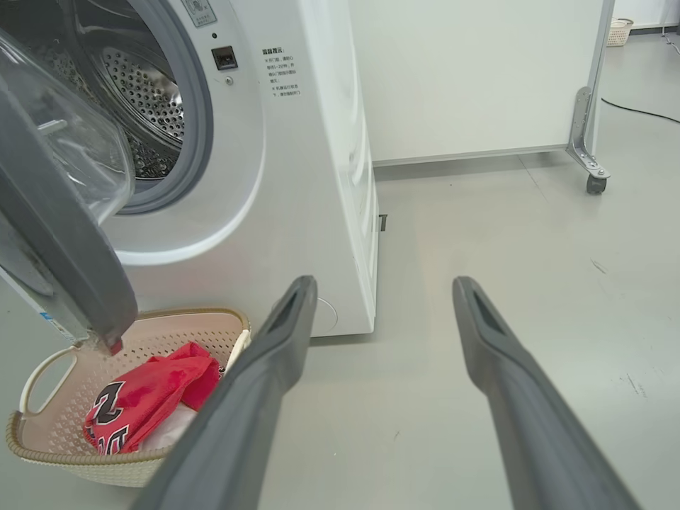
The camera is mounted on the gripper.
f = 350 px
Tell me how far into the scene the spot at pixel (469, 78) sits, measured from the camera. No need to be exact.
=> 90 cm
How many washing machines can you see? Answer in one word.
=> One
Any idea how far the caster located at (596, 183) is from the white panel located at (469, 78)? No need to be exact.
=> 42 cm
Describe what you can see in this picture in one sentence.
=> A white front-loading washing machine stands on a grey floor beside a white panel on a wheeled stand, with a basket of red and white fabric in front of it and two grey gripper fingers in the foreground.
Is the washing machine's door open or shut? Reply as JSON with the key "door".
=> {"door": "open"}
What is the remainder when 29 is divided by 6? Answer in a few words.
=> The remainder is 5.
